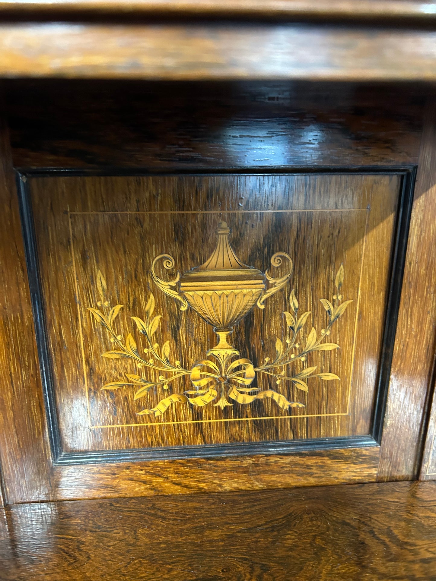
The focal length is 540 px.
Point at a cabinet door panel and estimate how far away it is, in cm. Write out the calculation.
Position in the image: (148, 318)
Edge pixels: (38, 327), (383, 298)
Size in pixels = sqrt((383 - 38)^2 + (327 - 298)^2) = 346 px
True size: about 26.9 cm
Depth = focal length * true size / size in pixels = 540 * 26.9 / 346 = 42.0 cm
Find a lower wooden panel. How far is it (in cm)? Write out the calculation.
Position in the image: (215, 474)
Edge pixels: (55, 483), (378, 465)
Size in pixels = sqrt((378 - 55)^2 + (483 - 465)^2) = 324 px
True size: about 26.6 cm
Depth = focal length * true size / size in pixels = 540 * 26.6 / 324 = 44.3 cm
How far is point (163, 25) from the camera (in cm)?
26.9
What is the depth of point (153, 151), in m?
0.378
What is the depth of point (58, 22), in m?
0.267
